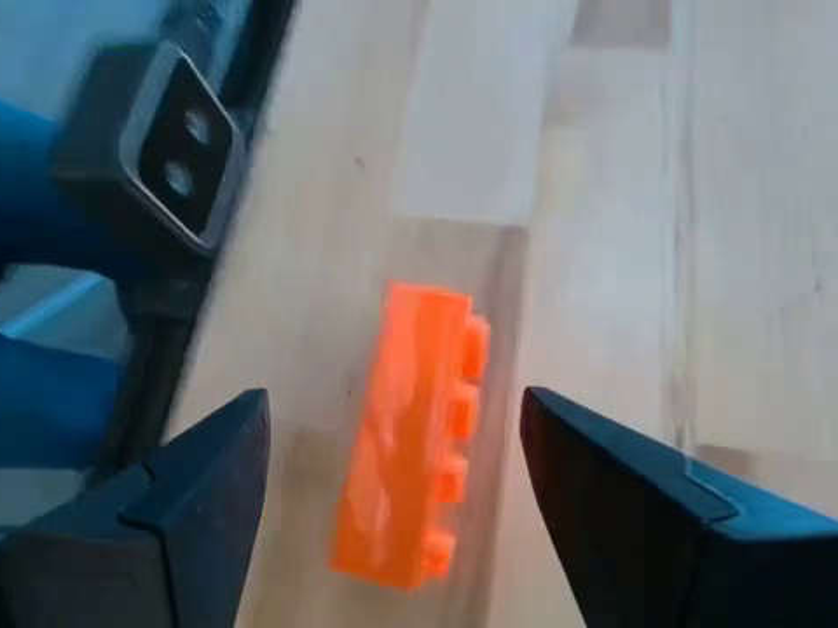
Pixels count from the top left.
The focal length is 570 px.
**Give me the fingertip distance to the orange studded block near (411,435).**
0.013 metres

